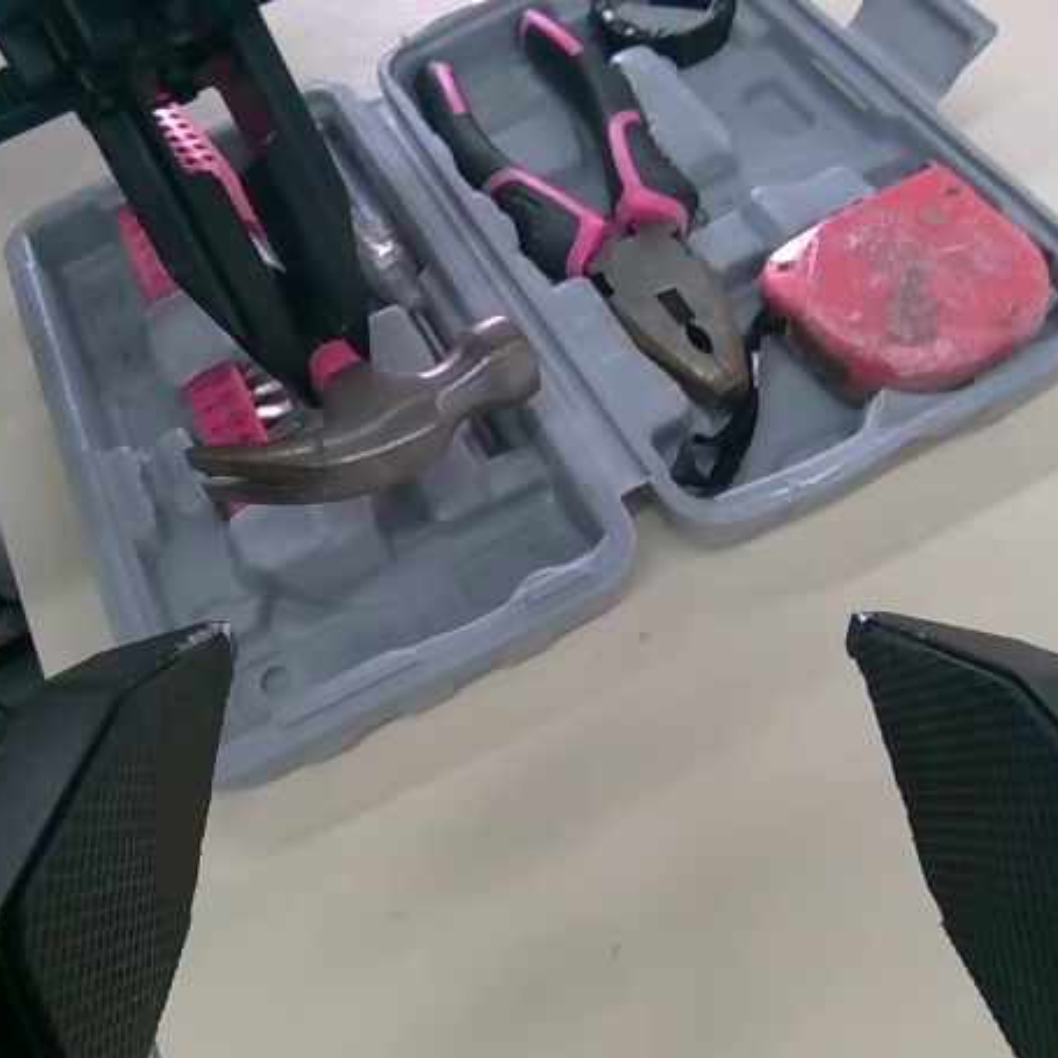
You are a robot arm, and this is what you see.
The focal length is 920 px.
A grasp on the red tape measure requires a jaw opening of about 2 inches.
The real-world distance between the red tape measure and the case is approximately 6 inches.
